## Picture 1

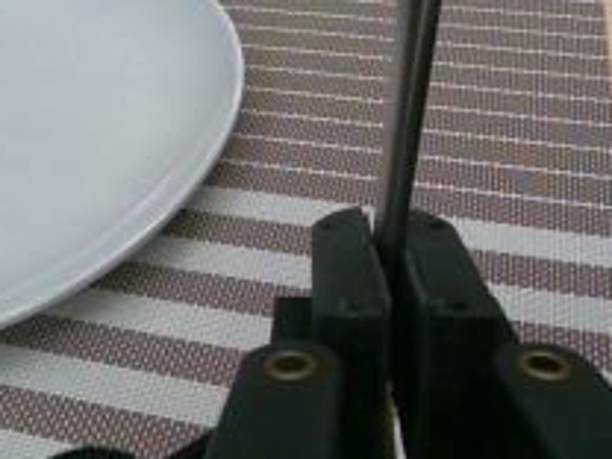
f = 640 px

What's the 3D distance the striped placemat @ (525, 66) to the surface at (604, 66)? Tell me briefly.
Close to 2.9cm.
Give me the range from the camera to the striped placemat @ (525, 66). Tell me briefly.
Approximately 24.0cm.
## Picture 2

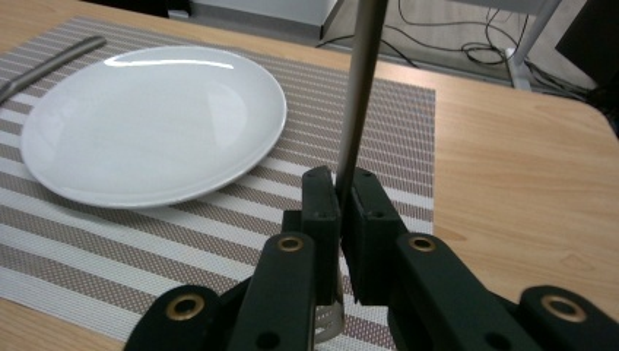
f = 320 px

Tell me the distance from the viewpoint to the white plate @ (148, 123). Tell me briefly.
Roughly 26.7cm from the viewpoint.
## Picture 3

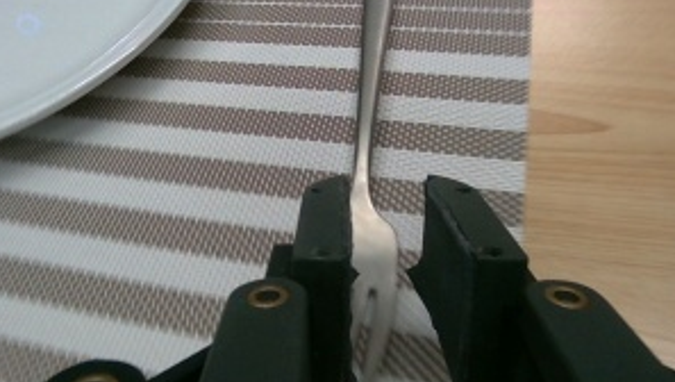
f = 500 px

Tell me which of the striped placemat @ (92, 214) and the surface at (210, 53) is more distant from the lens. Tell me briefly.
Farther: the surface at (210, 53)
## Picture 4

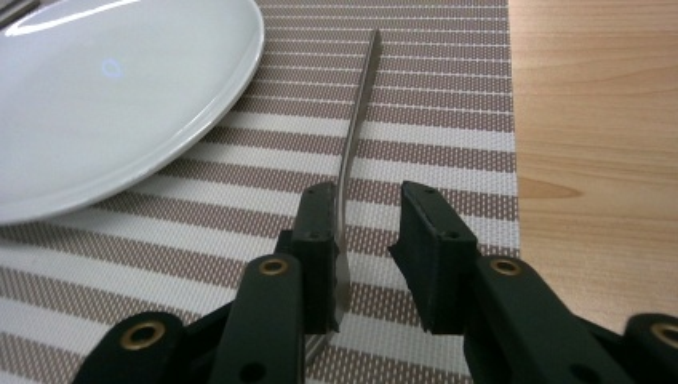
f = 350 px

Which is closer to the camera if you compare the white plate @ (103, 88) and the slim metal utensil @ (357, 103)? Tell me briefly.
The slim metal utensil is nearer the lens.
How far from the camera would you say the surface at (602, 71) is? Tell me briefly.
Somewhere near 16.7cm.
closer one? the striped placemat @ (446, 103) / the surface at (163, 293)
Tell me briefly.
The surface at (163, 293), it seems.
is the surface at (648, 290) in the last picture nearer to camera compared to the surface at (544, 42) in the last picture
Yes.
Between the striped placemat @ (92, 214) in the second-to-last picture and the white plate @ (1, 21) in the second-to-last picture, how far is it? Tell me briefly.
roughly 12.8cm
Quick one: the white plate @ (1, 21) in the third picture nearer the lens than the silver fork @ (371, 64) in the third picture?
No.
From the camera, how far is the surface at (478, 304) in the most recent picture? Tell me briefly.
Its depth is about 7.2cm.
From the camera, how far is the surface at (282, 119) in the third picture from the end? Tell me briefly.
26.0cm or so.
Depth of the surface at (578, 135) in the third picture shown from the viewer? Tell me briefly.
Somewhere near 14.7cm.
